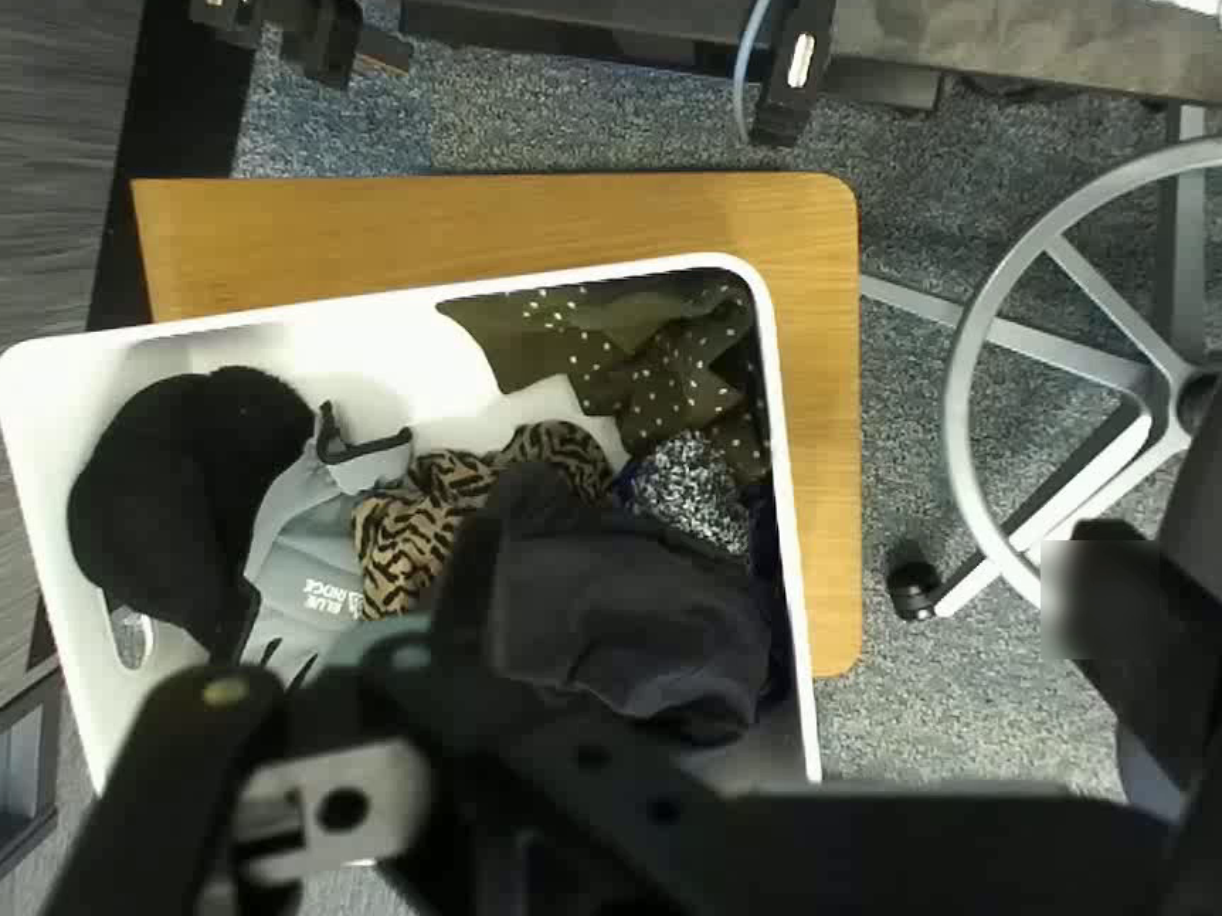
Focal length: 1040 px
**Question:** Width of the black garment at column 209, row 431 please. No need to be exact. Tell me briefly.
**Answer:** I'd say 9 cm.

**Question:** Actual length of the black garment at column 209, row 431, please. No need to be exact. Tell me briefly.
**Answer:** 15 cm or so.

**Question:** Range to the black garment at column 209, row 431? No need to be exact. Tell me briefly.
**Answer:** The black garment at column 209, row 431 sits about 60 cm away.

